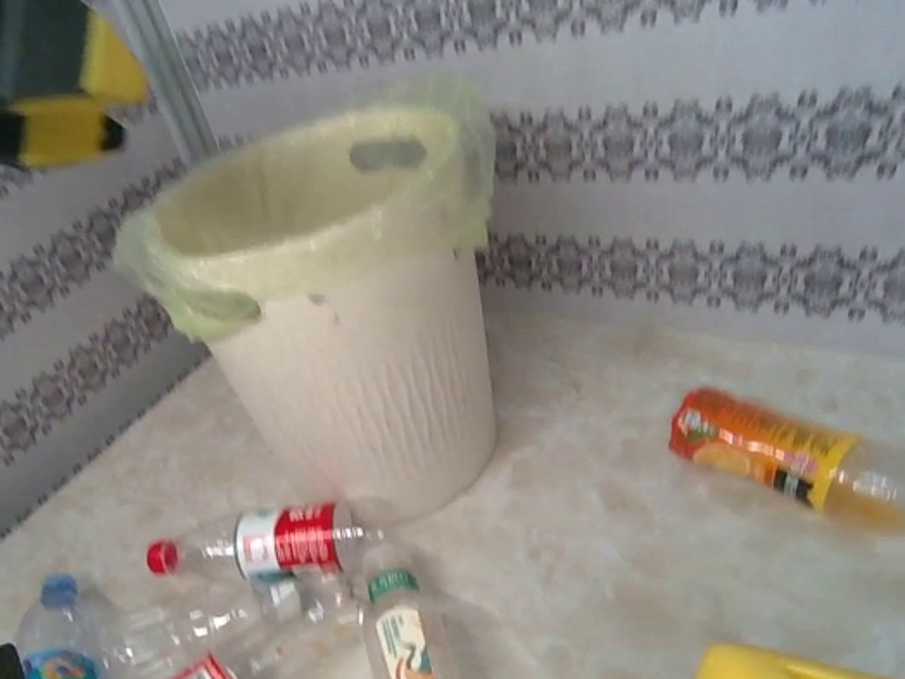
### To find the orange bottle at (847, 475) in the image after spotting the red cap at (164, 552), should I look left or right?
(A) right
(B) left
(A) right

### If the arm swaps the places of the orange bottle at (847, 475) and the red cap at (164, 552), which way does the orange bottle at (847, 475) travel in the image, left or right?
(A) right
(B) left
(B) left

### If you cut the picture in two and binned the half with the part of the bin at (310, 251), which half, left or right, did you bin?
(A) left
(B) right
(A) left

